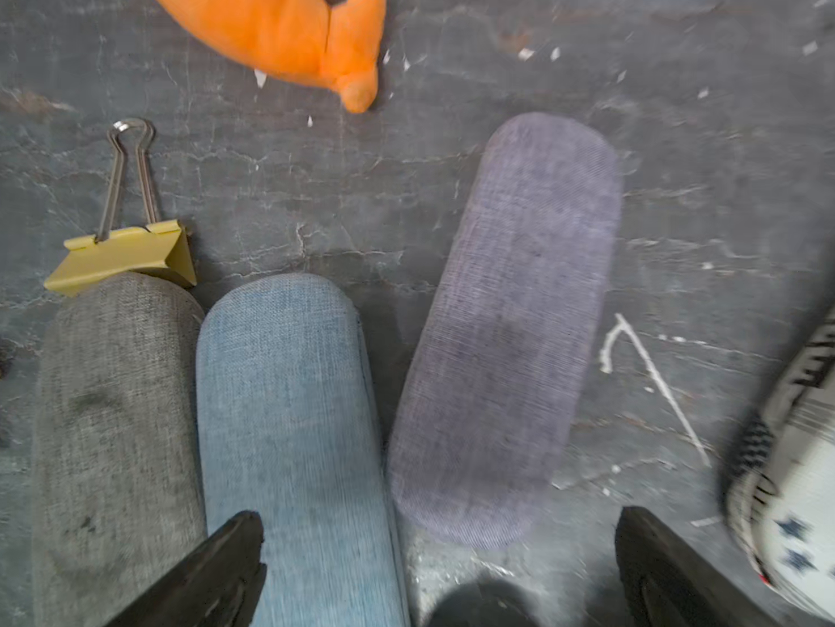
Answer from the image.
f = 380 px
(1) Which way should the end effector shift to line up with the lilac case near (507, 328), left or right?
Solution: Right
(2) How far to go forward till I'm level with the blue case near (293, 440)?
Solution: 0.037 m
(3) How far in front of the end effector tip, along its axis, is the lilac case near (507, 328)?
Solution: 0.057 m
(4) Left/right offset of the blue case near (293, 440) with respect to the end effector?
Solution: Left: 0.051 m
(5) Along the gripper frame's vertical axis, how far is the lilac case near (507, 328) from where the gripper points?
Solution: Up: 0.026 m
